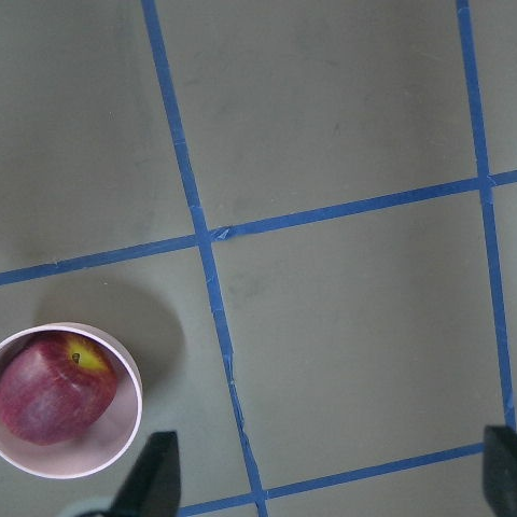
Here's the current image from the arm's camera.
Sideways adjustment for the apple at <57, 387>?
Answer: Left 173 mm.
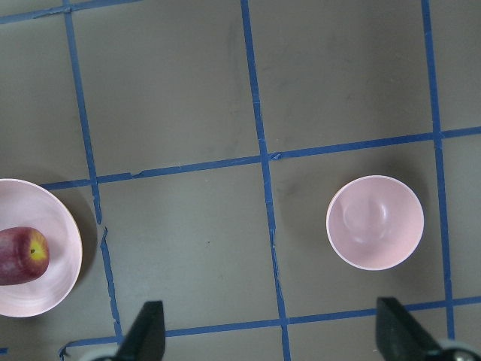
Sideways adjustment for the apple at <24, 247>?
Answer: Left 288 mm.
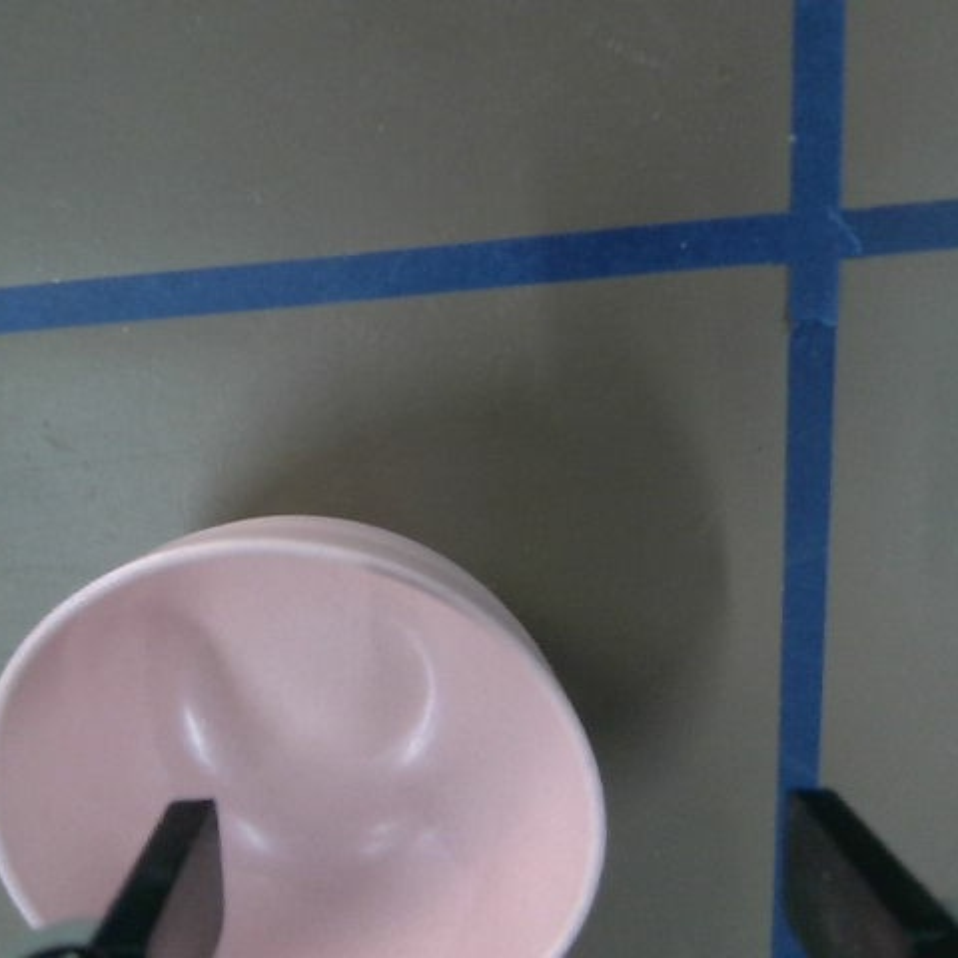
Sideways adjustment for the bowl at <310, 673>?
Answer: Left 40 mm.
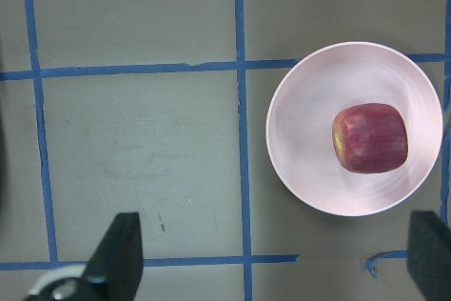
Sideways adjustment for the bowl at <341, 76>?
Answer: Right 93 mm.
